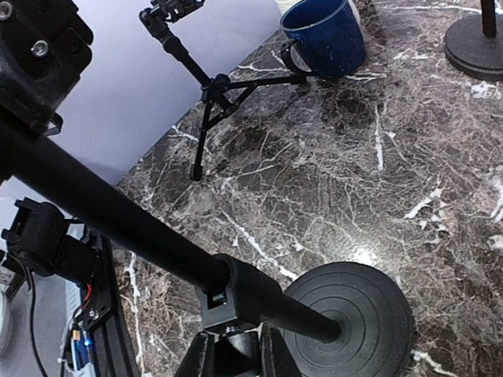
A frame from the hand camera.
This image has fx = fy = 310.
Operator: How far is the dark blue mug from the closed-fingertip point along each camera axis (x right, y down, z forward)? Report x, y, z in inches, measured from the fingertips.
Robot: [3.6, -8.9, 7.8]
